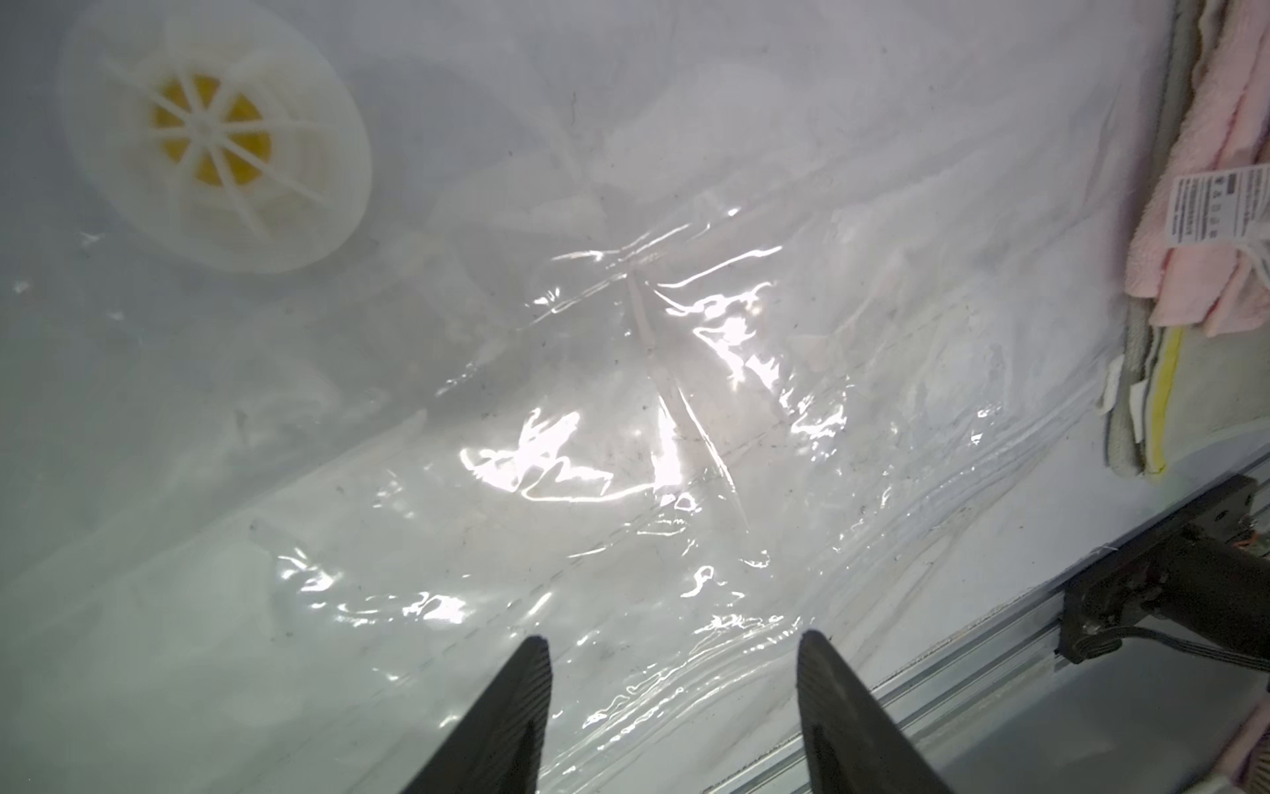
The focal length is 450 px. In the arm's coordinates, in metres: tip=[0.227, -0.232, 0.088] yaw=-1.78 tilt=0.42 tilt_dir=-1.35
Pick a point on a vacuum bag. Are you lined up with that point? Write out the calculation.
Vacuum bag: pixel (584, 440)
Going straight down, the gripper lands at: (576, 492)
Offset right in the image ≈ 0.004 m
Offset up in the image ≈ 0.018 m
Image right, in the arm's axes = (cos(yaw), sin(yaw)) = (cos(-1.78), sin(-1.78)) = (-0.208, -0.978)
Image up, in the arm's axes = (-sin(yaw), cos(yaw)) = (0.978, -0.208)
Move = offset right · image right + offset up · image up = 0.004 · (-0.208, -0.978) + 0.018 · (0.978, -0.208) = (0.017, -0.008) m
New position = tip + move = (0.227, -0.232) + (0.017, -0.008) = (0.244, -0.240) m
Distance to move = √(0.017² + (-0.008)²) = 0.019 m
Lined up (within 0.02 m)? 0.019 < 0.02, so yes
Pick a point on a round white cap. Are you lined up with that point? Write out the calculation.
Round white cap: pixel (212, 137)
Going straight down, the gripper lands at: (576, 492)
Offset right in the image ≈ -0.077 m
Offset up in the image ≈ 0.100 m
Image right, in the arm's axes = (cos(yaw), sin(yaw)) = (cos(-1.78), sin(-1.78)) = (-0.208, -0.978)
Image up, in the arm's axes = (-sin(yaw), cos(yaw)) = (0.978, -0.208)
Move = offset right · image right + offset up · image up = -0.077 · (-0.208, -0.978) + 0.100 · (0.978, -0.208) = (0.114, 0.055) m
New position = tip + move = (0.227, -0.232) + (0.114, 0.055) = (0.341, -0.177) m
Distance to move = √(0.114² + 0.055²) = 0.127 m
Lined up (within 0.02 m)? 0.127 ≥ 0.02, so no
